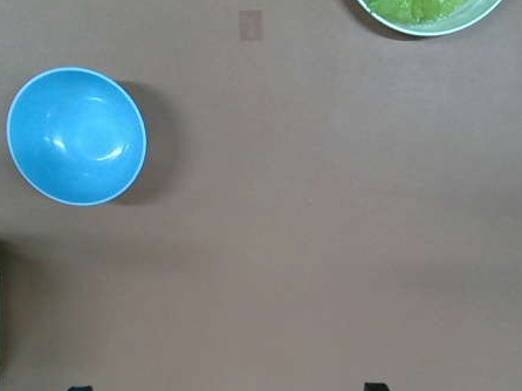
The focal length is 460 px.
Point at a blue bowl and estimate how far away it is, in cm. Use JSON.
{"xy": [75, 128], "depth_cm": 49.1}
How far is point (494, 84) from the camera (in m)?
0.501
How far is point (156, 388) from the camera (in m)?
0.579
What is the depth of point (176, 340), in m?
0.563
